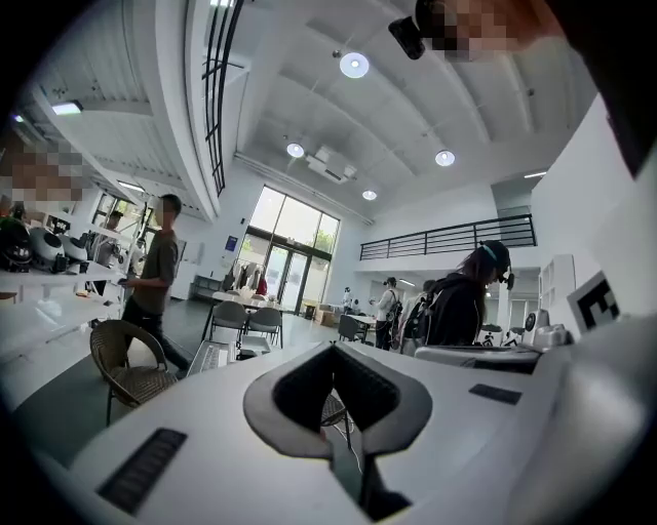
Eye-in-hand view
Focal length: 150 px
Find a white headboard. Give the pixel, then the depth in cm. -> I can't answer that: there isn't a white headboard in the photo.
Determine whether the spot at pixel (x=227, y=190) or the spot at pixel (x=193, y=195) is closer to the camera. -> The spot at pixel (x=193, y=195)
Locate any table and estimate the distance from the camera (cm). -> (x=207, y=359), 65 centimetres
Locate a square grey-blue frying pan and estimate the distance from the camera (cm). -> No square grey-blue frying pan in view, so I can't say.
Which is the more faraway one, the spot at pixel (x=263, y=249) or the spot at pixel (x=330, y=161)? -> The spot at pixel (x=263, y=249)
